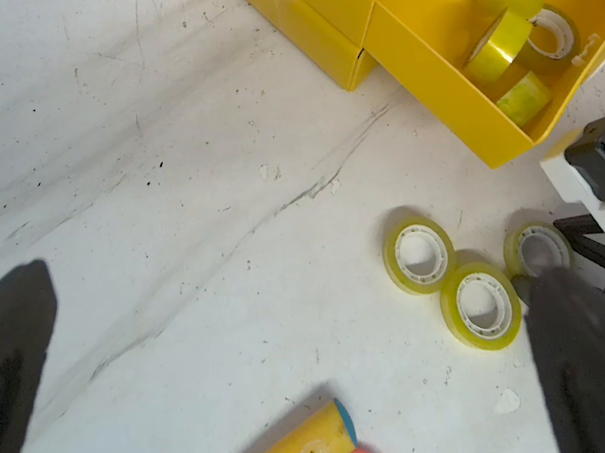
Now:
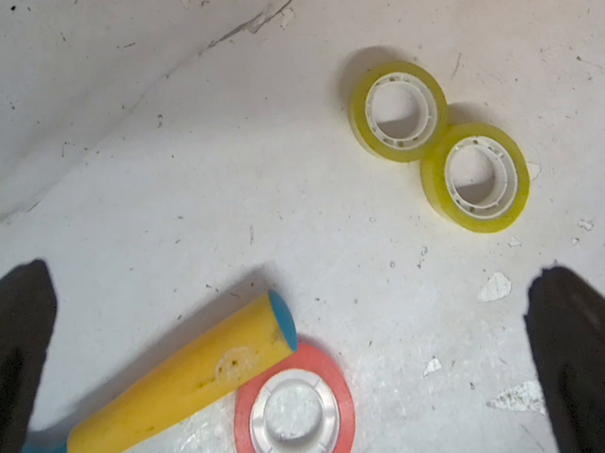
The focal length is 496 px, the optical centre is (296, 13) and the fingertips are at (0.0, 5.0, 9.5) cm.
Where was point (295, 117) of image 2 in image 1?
[344, 261]
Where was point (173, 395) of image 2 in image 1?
out of view
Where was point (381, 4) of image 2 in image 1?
[402, 174]
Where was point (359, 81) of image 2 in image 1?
[389, 232]
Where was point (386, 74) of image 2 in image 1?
[408, 226]
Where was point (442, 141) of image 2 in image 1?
[452, 277]
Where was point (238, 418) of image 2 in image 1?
out of view
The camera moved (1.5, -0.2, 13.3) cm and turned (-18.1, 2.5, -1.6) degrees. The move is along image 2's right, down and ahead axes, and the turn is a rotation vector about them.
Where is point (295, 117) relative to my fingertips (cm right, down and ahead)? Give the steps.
Match in image 1: (344, 261)
Lens distortion: small, but non-square pixels can throw off triangulation
Depth ~ 25.6 cm
Right of the camera ~ -0.1 cm
Down from the camera ~ 5.0 cm
Offset = (right, down, depth) - fingertips = (-0.1, 5.0, 25.6) - (0.0, 5.0, 9.5) = (-0.1, 0.0, 16.1) cm
Would closing now pinch that exact spot? no
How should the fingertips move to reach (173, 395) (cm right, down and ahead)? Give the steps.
Match in image 1: out of view, so can't triangulate
Depth ~ 20.7 cm
Right of the camera ~ -5.1 cm
Down from the camera ~ 14.9 cm
Offset = (right, down, depth) - fingertips = (-5.1, 14.9, 20.7) - (0.0, 5.0, 9.5) = (-5.1, 9.9, 11.2) cm
Would closing now pinch that exact spot? no
